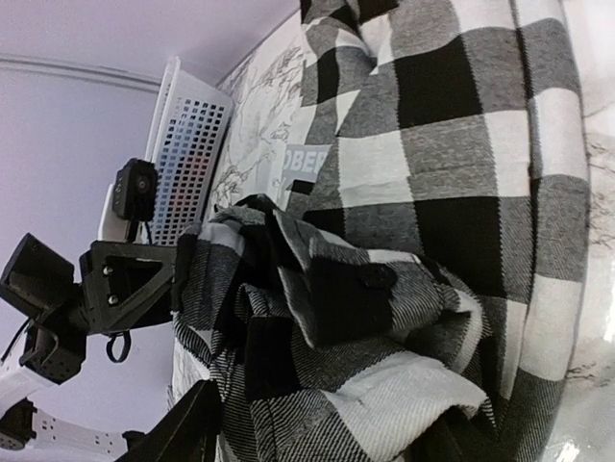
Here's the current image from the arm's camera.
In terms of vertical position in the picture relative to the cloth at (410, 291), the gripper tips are further down.
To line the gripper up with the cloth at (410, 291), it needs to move 3.5 centimetres right.
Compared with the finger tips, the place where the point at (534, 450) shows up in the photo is lower.
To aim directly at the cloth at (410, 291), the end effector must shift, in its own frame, up.
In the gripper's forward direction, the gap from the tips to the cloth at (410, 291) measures 2.0 centimetres.
